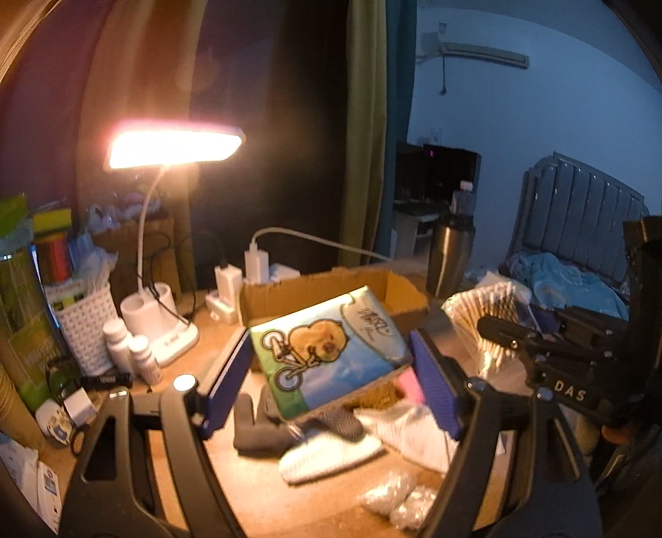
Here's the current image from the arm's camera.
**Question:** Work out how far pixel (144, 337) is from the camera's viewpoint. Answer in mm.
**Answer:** Approx. 244 millimetres.

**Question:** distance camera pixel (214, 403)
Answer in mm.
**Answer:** Approx. 69 millimetres.

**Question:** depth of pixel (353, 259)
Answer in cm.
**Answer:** Approx. 109.6 centimetres.

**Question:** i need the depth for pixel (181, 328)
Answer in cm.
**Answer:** Approx. 34.2 centimetres.

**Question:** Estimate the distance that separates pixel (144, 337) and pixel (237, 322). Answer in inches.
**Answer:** Approx. 6.8 inches.

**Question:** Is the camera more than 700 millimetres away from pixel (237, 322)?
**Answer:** Nope.

